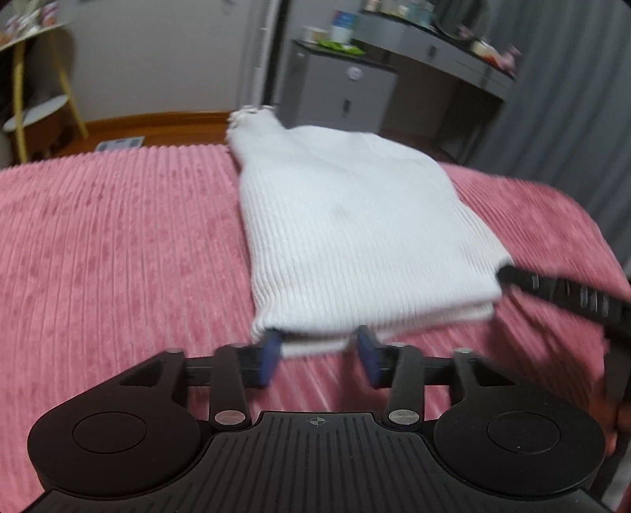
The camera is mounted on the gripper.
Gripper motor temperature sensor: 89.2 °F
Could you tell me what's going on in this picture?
A folded white ribbed knit garment lies on a pink bedspread in front of a black gripper, with grey furniture and a curtain in the background.
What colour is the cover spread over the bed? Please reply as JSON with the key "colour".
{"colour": "pink"}
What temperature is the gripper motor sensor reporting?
89.2 °F
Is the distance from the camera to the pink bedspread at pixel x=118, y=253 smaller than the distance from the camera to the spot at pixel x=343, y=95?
Yep
